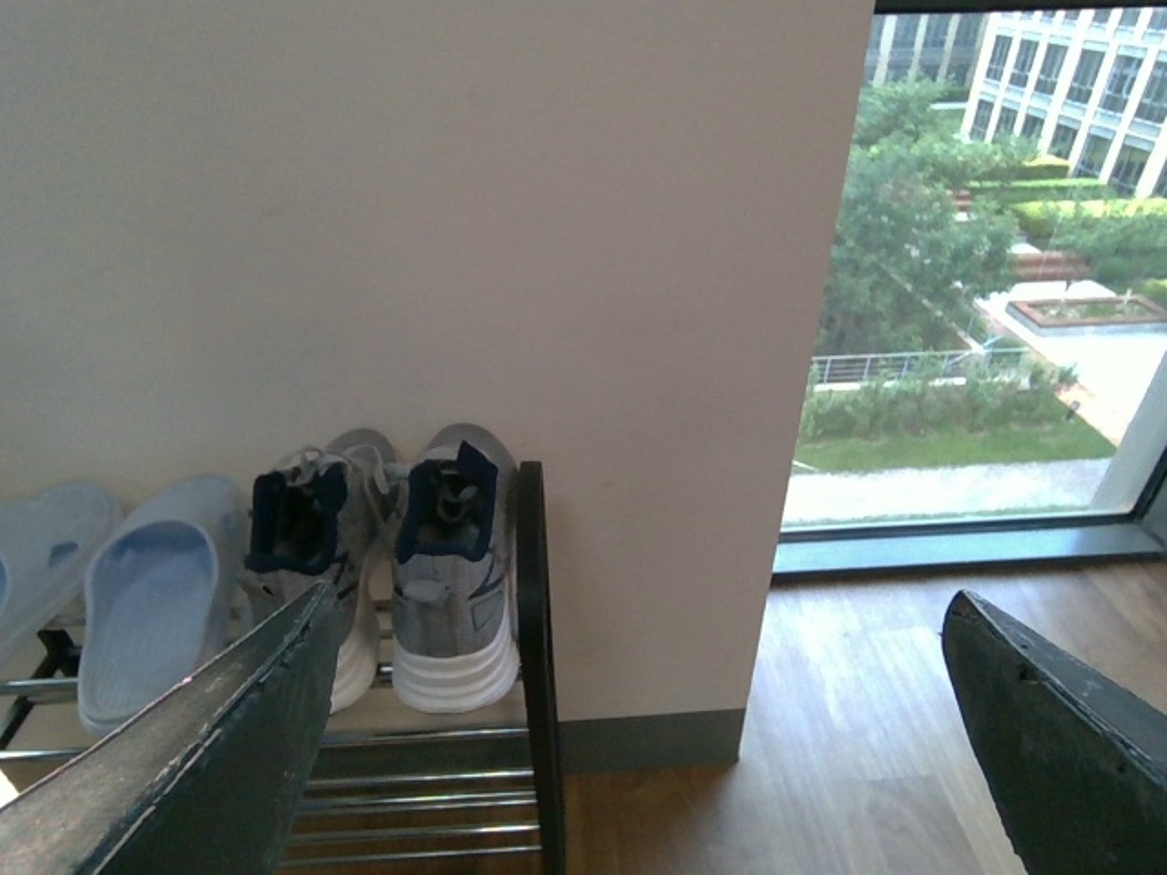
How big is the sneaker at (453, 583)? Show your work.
True size ~ 22.2 cm
Edges: (452, 427), (455, 711)
Apparent size = sqrt((455 - 452)**2 + (711 - 427)**2) = 284 px
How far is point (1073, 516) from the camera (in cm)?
131.9
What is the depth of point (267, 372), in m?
0.59
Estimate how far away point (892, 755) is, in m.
0.99
